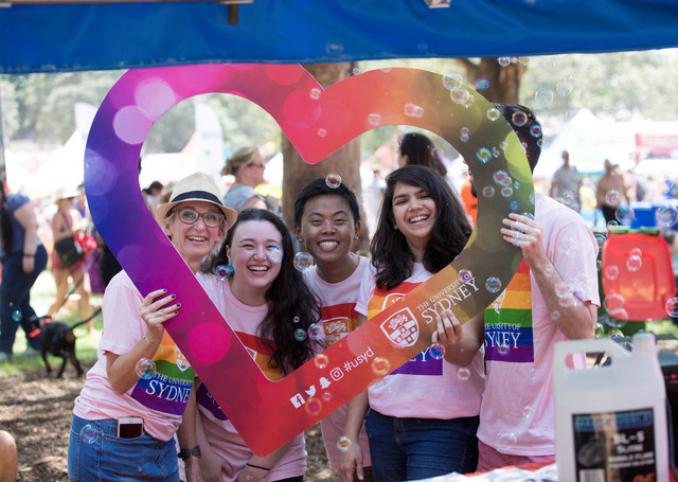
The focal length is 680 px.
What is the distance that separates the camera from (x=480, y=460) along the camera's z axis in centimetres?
257

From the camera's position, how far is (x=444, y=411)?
257cm

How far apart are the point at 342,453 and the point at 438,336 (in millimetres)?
689

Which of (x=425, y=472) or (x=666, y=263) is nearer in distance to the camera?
(x=425, y=472)

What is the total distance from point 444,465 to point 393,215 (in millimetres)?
1002

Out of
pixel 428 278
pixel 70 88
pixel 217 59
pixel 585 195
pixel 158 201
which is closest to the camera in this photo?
pixel 217 59

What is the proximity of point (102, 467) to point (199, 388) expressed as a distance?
0.50 meters

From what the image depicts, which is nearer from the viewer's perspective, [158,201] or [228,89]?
[228,89]

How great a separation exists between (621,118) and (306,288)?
5156cm

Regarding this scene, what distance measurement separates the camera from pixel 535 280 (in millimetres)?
2387

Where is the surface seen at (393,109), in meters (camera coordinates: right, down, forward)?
(0.20, -0.48, 2.50)

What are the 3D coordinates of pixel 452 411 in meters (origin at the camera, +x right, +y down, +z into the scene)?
(0.43, 0.65, 2.58)

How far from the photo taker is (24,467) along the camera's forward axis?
491 cm

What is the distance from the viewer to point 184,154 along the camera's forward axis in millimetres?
15039

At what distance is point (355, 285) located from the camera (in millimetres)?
3035

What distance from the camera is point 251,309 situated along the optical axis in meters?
2.77

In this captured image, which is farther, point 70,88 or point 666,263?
point 70,88

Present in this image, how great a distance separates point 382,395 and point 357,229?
85 centimetres

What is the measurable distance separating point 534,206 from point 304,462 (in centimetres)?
142

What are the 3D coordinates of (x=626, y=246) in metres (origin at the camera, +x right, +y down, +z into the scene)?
(2.88, 0.05, 6.77)

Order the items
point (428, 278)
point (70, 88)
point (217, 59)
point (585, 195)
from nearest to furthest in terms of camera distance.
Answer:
point (217, 59) < point (428, 278) < point (585, 195) < point (70, 88)

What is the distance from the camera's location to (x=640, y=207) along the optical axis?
40.1 feet

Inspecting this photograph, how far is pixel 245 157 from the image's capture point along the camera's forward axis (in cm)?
636
